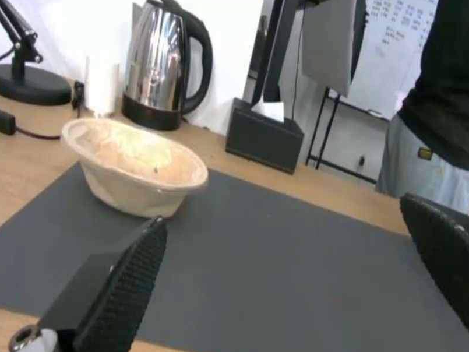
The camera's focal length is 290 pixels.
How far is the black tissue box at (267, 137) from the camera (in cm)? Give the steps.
Actual size: about 19.7 cm
Edge pixels: (229, 124), (300, 148)
Apparent size = sqrt((300 - 229)^2 + (148 - 124)^2) = 75 px
Depth = focal length * actual size / apparent size = 290 * 19.7 / 75 = 76.2 cm
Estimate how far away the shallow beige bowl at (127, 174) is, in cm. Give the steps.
Actual size: about 12.9 cm
Edge pixels: (116, 208), (143, 130)
Apparent size = sqrt((143 - 116)^2 + (208 - 130)^2) = 83 px
Depth = focal length * actual size / apparent size = 290 * 12.9 / 83 = 45.1 cm
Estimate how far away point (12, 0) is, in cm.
71.8
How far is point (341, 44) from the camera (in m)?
1.689
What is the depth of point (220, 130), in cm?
86.0
